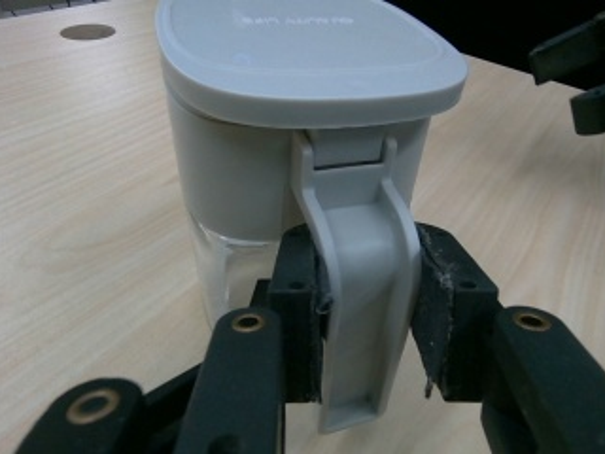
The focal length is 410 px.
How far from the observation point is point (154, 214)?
21.7cm

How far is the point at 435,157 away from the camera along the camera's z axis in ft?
0.920

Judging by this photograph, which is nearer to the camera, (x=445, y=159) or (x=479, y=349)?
(x=479, y=349)

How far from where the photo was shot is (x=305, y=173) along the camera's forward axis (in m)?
0.082

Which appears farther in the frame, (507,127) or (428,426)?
(507,127)

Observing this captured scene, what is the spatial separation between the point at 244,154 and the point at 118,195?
0.542ft

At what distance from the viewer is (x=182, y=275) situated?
0.188 metres

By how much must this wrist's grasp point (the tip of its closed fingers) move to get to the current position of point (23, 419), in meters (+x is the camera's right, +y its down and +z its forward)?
(-0.110, 0.057, 0.029)

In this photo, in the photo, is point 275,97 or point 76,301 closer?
point 275,97

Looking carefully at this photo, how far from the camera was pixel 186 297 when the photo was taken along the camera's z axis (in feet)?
0.589

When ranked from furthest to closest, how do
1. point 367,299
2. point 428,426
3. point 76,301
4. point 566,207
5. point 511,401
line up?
point 566,207, point 76,301, point 428,426, point 367,299, point 511,401

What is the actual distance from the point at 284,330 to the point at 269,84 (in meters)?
0.045

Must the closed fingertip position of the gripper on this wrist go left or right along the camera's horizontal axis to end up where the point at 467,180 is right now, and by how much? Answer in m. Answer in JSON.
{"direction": "right", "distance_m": 0.091}

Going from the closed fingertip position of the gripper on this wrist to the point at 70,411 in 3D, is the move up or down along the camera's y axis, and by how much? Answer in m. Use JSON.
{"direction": "down", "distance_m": 0.019}

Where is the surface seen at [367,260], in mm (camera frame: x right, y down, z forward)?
(13, 7, 83)

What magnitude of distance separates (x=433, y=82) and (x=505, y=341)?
1.94 inches

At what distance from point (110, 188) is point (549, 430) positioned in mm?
232

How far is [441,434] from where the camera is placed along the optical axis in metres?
0.141

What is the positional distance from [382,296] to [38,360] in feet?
0.451

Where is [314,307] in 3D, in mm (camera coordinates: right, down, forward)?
(2, 15, 76)

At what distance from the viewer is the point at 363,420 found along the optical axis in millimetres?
106

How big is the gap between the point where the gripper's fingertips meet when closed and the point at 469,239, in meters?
0.130

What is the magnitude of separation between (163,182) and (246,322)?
0.605 ft

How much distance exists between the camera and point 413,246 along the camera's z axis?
82 millimetres

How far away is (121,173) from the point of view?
0.242 m

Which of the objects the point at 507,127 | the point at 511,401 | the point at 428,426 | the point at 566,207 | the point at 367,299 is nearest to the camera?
the point at 511,401

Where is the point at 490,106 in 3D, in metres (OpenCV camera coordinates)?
(0.167, -0.106, 0.350)
